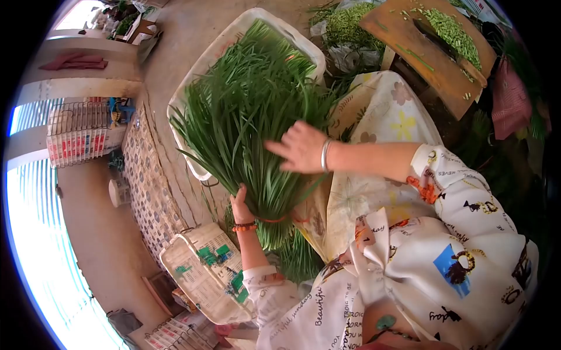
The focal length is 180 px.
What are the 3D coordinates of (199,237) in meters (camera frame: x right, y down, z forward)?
(-0.505, 0.365, 0.961)

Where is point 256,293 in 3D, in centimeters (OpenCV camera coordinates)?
(-5.8, 25.2, 32.8)

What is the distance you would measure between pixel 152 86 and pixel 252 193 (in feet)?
6.242

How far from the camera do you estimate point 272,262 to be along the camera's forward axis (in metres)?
1.032

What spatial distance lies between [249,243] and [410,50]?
0.635 metres

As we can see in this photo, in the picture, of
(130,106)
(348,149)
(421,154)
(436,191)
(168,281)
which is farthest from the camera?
(168,281)

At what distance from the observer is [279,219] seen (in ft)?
1.461

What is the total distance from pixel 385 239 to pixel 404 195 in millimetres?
133

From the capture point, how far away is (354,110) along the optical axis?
400mm

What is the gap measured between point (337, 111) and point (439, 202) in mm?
310

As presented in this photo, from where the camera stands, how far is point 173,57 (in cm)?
117.1

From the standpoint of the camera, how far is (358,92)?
0.370 meters

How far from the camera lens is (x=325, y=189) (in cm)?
41.1

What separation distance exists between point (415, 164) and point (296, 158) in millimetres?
206

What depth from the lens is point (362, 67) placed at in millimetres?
648

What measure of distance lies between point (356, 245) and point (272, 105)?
29.8cm

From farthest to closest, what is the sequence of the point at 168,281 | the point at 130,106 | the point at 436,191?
the point at 168,281 → the point at 130,106 → the point at 436,191

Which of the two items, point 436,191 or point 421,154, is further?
point 421,154

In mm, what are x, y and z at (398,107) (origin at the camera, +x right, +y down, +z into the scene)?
(254, -154, 311)

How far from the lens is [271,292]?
308mm

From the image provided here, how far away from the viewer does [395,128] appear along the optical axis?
31.9 centimetres

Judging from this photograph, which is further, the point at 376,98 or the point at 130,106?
the point at 130,106

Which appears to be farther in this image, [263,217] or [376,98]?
[263,217]
